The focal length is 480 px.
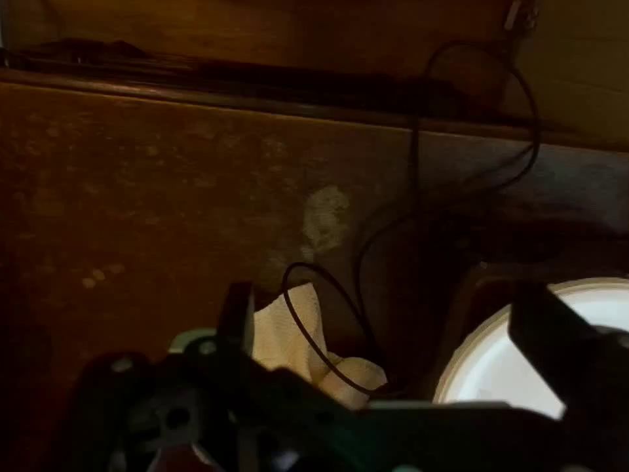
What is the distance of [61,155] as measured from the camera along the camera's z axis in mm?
494

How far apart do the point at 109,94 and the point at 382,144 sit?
0.916ft

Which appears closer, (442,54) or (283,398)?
(283,398)

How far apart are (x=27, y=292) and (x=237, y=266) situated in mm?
255

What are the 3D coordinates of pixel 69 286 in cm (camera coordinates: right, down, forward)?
(-29.0, 5.9, 55.6)

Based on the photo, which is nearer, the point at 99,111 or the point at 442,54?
the point at 99,111

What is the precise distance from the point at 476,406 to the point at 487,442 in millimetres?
12

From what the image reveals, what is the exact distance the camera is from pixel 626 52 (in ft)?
2.683

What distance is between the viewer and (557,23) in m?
1.053

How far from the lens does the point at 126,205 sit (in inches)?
20.40

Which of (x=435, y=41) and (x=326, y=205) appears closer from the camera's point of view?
(x=326, y=205)

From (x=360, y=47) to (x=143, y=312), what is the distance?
3.349 feet

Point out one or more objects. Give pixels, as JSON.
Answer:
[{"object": "thin black cable", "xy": [358, 308]}]

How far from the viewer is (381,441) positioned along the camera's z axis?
2.99 inches

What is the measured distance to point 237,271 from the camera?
0.554m

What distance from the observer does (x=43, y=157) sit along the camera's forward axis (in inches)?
19.49

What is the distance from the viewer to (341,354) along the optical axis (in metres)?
0.607

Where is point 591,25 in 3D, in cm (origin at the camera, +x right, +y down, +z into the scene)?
(51.8, -39.4, 92.6)
